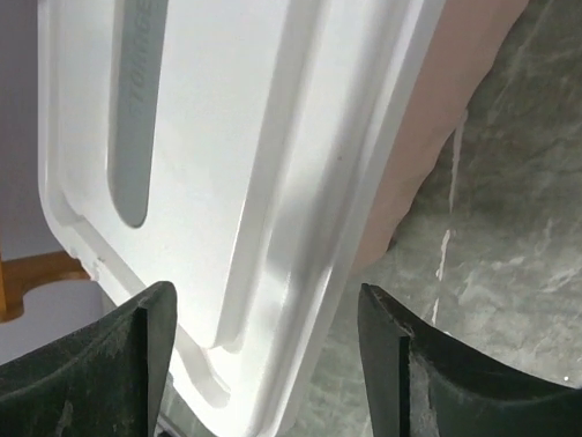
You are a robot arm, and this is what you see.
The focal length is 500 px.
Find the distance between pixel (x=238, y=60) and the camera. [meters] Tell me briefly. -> I'd estimate 0.150 meters.
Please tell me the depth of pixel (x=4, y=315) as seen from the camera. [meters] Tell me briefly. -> It's about 0.458 meters away.
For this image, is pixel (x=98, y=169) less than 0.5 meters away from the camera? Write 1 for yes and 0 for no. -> 1
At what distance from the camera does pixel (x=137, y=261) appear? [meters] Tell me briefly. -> Close to 0.226 meters.
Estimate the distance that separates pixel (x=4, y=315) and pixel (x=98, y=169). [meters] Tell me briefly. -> My estimate is 0.303 meters.
